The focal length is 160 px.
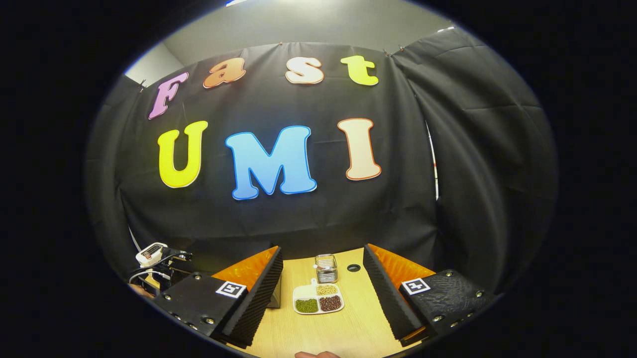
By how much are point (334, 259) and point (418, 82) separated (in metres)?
1.154

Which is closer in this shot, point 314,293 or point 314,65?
point 314,293

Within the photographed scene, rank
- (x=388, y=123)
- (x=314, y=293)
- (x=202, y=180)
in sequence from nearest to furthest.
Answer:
(x=314, y=293), (x=202, y=180), (x=388, y=123)

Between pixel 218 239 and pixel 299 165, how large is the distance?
53.9 centimetres

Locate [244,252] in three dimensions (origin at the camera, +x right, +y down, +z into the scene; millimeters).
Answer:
(-248, 261, 438)

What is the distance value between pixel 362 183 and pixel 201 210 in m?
0.745

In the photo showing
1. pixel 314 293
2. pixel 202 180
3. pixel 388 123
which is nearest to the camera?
pixel 314 293

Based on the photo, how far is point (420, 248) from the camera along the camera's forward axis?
0.715 metres

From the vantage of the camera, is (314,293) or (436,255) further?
(436,255)

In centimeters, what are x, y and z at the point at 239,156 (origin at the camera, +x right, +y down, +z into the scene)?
(-32.7, -11.9, 58.6)

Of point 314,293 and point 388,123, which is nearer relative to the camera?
point 314,293

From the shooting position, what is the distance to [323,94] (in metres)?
0.643

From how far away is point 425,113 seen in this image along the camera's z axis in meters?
0.680

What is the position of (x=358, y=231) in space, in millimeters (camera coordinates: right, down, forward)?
(187, 265, 707)

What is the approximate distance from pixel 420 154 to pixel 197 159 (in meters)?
1.075

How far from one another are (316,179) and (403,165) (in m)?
0.451

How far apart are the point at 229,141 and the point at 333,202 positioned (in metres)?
0.536

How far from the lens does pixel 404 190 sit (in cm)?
72.8

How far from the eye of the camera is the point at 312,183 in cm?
65.5

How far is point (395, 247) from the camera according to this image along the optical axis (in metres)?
0.720

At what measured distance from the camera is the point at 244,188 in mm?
601

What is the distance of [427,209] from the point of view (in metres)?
0.724

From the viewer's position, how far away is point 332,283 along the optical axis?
1.497ft
